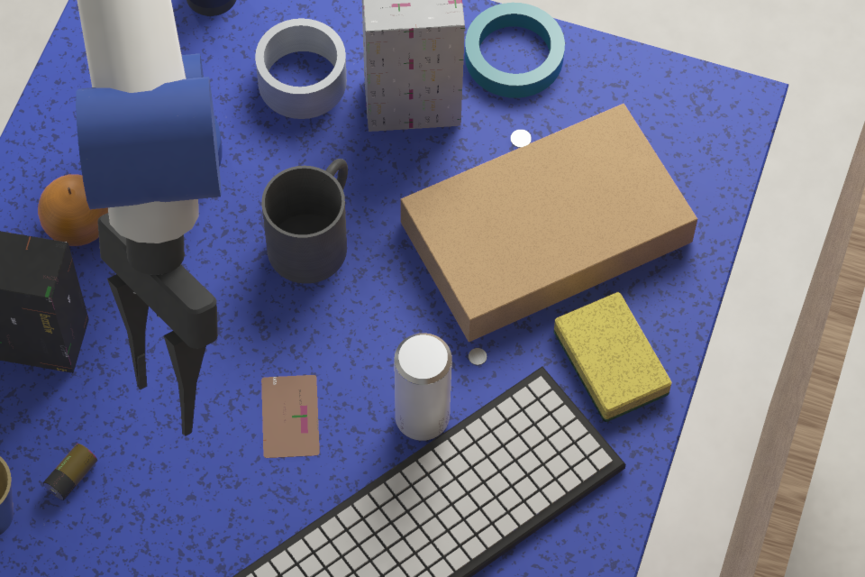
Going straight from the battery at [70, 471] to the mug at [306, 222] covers 0.4 m.
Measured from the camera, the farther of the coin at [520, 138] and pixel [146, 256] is the coin at [520, 138].
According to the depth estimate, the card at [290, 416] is 2.2 m from the camera.
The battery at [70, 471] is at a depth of 2.1 m.
